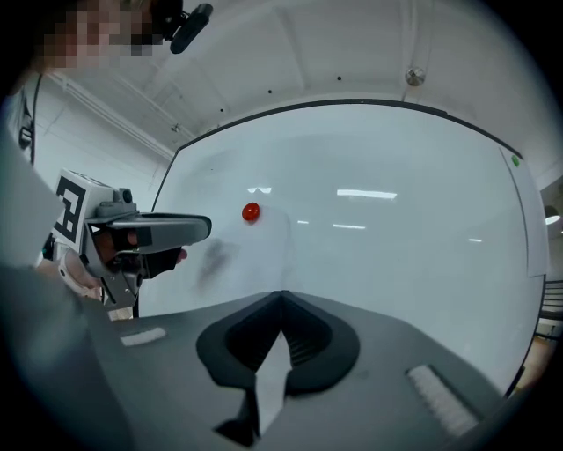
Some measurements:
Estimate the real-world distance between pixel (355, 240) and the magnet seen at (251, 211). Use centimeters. Just about 14.5 cm.
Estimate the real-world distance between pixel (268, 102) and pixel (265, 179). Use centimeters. Just about 253.3 cm.
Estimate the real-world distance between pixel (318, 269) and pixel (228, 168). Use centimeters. Just about 25.2 cm.
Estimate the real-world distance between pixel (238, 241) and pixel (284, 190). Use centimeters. Just about 10.3 cm.
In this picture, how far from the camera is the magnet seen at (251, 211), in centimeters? The magnet seen at (251, 211) sits about 19.2 cm away.
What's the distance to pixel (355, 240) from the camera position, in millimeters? That's 142 mm.
